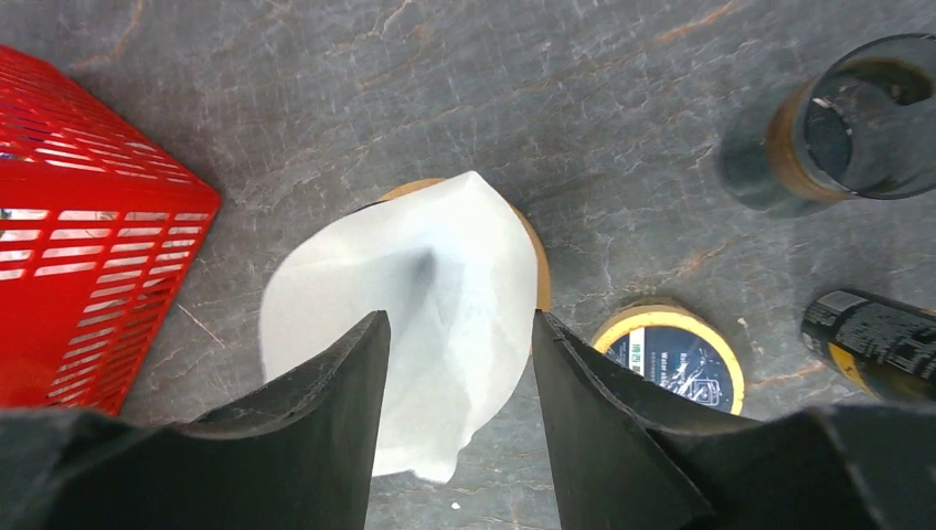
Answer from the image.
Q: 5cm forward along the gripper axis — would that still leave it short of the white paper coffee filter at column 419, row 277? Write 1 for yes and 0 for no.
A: 0
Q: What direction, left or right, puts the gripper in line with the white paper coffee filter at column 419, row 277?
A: left
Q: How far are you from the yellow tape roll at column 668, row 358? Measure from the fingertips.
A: 0.237m
